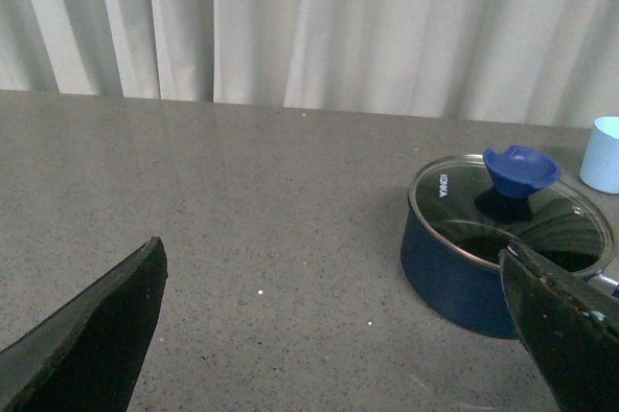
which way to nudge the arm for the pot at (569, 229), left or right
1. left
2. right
2. right
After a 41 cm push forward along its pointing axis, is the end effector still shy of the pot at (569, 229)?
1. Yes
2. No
2. No
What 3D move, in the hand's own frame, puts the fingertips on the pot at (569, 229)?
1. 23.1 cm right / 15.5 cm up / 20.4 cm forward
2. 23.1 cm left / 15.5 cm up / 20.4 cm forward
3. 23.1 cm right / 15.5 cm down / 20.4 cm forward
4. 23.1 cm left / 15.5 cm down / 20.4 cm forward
3. 23.1 cm right / 15.5 cm down / 20.4 cm forward
